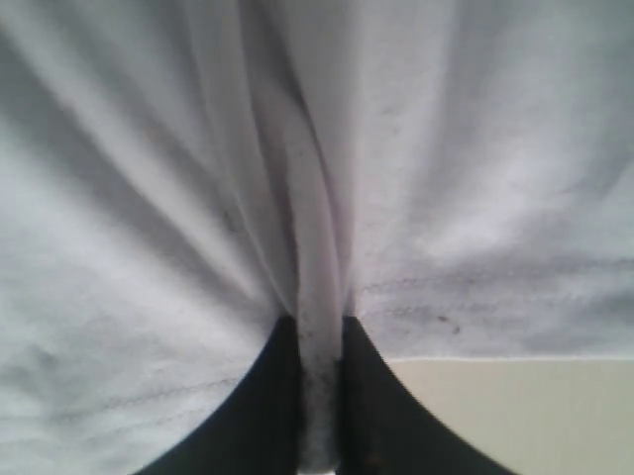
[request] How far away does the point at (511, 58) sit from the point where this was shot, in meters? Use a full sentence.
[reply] The camera's distance to the point at (511, 58) comes out to 0.100 m.
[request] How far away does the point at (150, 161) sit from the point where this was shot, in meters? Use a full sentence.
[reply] The camera's distance to the point at (150, 161) comes out to 0.108 m.
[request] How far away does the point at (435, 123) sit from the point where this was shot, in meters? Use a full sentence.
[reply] The camera's distance to the point at (435, 123) comes out to 0.106 m.
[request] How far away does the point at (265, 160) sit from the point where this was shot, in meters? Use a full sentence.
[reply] The camera's distance to the point at (265, 160) comes out to 0.107 m.
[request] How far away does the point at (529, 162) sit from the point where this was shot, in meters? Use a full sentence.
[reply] The camera's distance to the point at (529, 162) comes out to 0.110 m.
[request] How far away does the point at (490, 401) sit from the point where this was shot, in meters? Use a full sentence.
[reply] The camera's distance to the point at (490, 401) comes out to 0.143 m.
